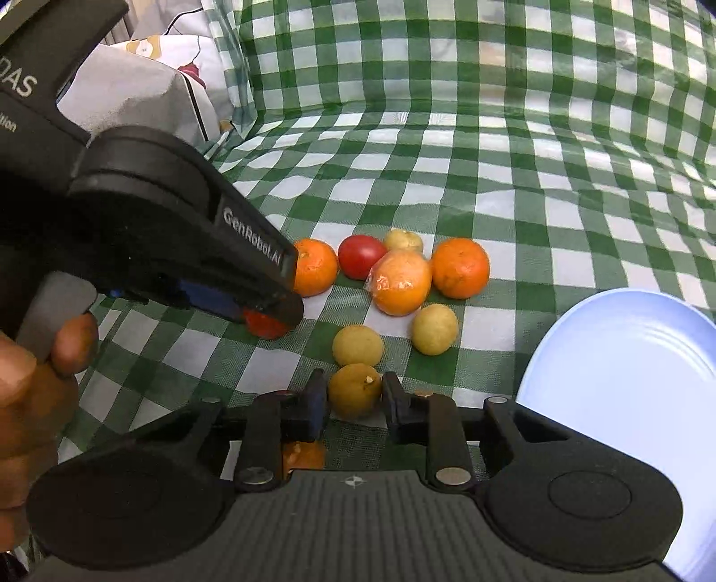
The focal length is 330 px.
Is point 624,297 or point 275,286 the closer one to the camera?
point 275,286

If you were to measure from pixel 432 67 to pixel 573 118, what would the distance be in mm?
193

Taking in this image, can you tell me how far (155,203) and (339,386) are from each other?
0.097 m

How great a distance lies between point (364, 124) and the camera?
382 mm

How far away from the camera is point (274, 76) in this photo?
39.1cm

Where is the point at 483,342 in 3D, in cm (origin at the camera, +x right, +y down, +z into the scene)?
(7.5, 2.5, 18.4)

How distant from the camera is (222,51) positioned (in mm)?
336

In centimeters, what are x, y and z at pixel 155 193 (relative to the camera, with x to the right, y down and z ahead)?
(-4.3, -2.3, 6.1)

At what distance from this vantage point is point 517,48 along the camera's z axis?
28.2 centimetres

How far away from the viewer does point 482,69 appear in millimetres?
317

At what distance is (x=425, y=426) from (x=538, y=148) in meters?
0.326

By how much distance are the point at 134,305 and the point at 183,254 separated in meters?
0.197

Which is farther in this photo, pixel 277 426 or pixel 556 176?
pixel 556 176

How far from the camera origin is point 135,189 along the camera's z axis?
57mm

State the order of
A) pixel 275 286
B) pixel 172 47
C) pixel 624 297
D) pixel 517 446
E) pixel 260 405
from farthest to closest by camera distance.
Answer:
pixel 172 47, pixel 624 297, pixel 275 286, pixel 260 405, pixel 517 446

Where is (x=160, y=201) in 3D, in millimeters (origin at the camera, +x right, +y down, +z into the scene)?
(-42, -21, 62)

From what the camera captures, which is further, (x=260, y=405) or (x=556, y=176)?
(x=556, y=176)

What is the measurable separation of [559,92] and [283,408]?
1.468 ft

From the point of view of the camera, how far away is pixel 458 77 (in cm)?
33.4

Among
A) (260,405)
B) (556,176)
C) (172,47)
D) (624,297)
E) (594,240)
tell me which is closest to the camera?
(260,405)

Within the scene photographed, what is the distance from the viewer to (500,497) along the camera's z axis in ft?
0.158

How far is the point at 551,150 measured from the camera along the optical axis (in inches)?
11.17

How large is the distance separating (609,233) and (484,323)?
0.145 metres
